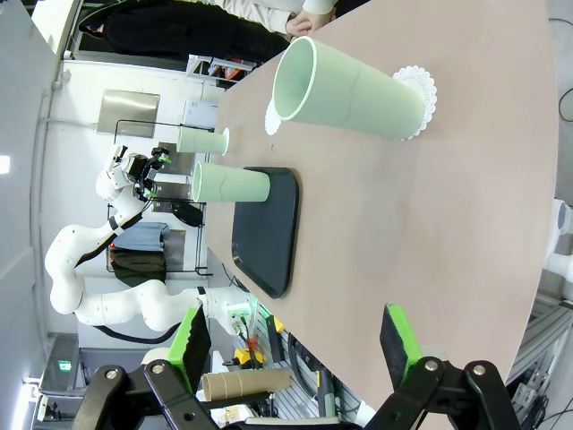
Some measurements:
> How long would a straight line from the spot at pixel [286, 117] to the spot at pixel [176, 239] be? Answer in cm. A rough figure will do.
around 437 cm
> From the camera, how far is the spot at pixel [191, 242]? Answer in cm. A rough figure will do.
around 448 cm
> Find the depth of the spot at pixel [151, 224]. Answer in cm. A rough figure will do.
around 409 cm
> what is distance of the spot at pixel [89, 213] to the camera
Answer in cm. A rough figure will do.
around 370 cm
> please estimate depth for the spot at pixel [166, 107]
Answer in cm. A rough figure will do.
around 395 cm
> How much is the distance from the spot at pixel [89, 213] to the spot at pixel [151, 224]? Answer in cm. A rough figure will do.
around 87 cm
